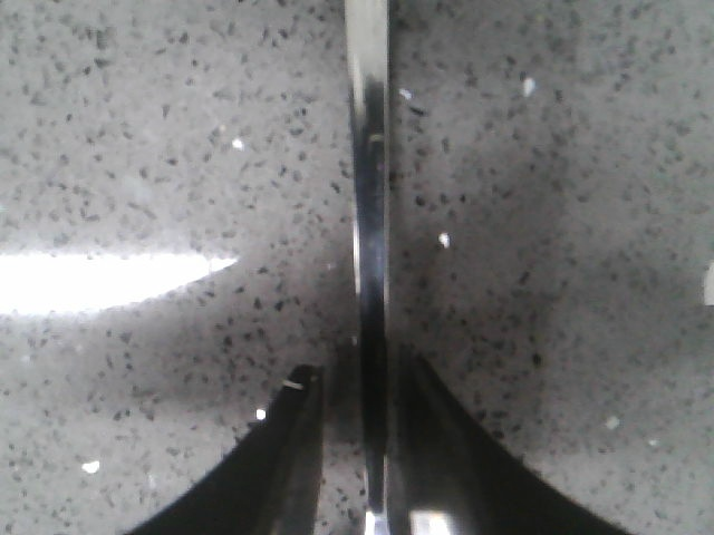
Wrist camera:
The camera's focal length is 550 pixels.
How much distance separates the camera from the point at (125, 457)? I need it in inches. 5.1
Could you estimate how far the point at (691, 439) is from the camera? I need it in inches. 5.6
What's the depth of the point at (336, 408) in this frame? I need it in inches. 5.2
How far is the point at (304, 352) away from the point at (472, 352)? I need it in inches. 1.6
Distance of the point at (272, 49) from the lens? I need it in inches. 4.5
